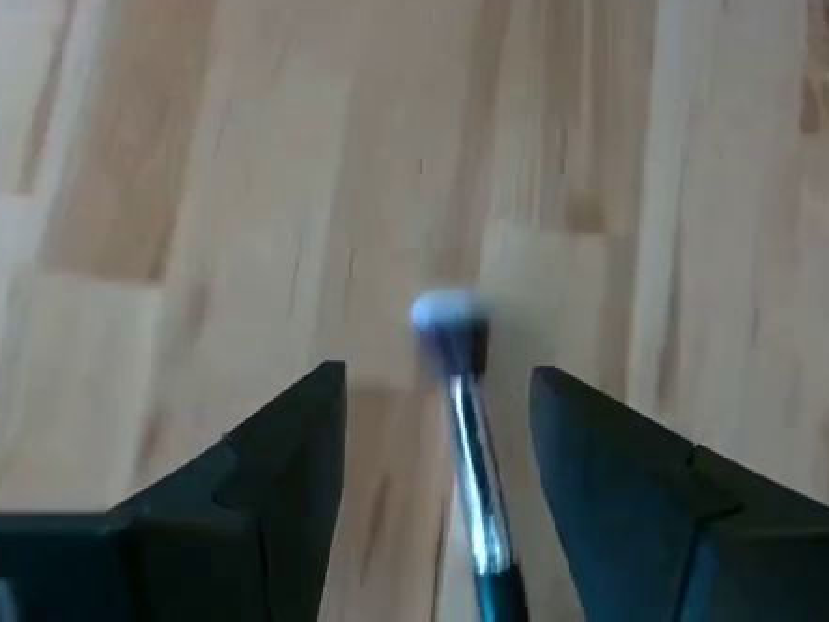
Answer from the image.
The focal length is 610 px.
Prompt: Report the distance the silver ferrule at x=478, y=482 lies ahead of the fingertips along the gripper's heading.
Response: 33 millimetres

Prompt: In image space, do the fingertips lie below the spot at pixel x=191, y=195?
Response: Yes

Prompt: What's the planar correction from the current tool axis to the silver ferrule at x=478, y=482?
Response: Right by 11 millimetres, down by 43 millimetres

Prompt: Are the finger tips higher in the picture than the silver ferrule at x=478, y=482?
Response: Yes

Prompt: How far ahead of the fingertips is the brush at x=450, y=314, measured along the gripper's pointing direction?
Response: 54 millimetres

